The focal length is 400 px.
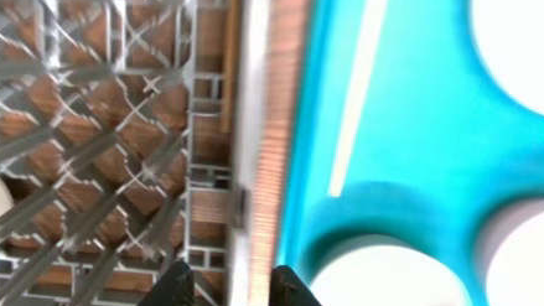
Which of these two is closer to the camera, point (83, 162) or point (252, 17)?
point (252, 17)

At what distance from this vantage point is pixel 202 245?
342mm

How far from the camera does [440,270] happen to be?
1.035 ft

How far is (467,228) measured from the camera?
0.358 metres

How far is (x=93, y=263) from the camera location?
33.2 centimetres

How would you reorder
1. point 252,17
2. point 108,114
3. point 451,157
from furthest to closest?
1. point 451,157
2. point 108,114
3. point 252,17

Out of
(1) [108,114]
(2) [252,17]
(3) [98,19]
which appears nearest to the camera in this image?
(2) [252,17]

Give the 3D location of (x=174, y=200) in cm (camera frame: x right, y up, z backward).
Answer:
(-8.2, -3.9, -33.1)

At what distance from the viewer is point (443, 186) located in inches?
13.66

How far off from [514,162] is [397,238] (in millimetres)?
111

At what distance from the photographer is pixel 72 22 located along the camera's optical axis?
0.946 ft

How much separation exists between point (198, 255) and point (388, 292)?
169mm

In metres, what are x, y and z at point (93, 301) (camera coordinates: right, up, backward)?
(-0.155, -0.129, -0.339)

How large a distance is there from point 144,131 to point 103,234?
0.326 feet

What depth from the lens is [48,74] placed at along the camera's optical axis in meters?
0.297

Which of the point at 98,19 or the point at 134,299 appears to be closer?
the point at 98,19

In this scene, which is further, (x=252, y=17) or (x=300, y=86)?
(x=300, y=86)

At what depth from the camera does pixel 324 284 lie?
1.147 ft

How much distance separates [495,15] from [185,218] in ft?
0.930

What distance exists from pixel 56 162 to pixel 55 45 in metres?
0.097

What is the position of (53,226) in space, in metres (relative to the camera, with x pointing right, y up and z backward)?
(-0.190, -0.064, -0.335)

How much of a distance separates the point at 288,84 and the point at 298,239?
134mm

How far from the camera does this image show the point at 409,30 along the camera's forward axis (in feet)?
1.027
